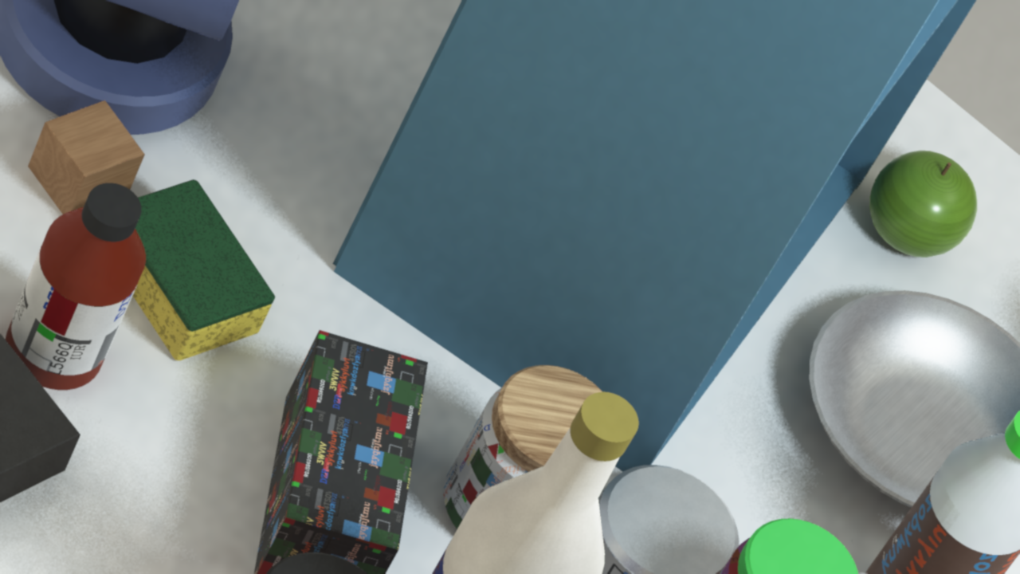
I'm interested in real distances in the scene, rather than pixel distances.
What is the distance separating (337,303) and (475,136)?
16.8 centimetres

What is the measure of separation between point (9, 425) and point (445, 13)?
476 millimetres

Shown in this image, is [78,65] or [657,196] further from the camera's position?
[78,65]

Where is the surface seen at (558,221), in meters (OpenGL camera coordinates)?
(0.027, 0.037, -2.418)

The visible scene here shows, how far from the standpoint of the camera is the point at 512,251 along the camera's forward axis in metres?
2.451

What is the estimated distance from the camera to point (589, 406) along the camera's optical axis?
7.029 ft

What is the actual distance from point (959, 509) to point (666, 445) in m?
0.211

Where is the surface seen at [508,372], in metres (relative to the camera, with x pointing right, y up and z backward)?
(-0.001, -0.050, -2.515)

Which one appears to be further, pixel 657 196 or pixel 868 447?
pixel 868 447

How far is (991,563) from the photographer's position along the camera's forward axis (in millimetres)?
2426

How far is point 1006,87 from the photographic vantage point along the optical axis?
12.828ft

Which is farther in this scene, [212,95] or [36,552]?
[212,95]

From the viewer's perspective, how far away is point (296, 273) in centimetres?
252.7

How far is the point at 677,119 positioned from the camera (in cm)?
232.6

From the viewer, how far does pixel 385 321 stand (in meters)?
2.527

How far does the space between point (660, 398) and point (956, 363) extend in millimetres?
256

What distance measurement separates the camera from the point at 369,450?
2.380 metres

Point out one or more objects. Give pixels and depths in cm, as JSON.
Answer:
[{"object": "bottle", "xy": [80, 289], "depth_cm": 235.1}, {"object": "box", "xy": [344, 455], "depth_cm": 237.3}]
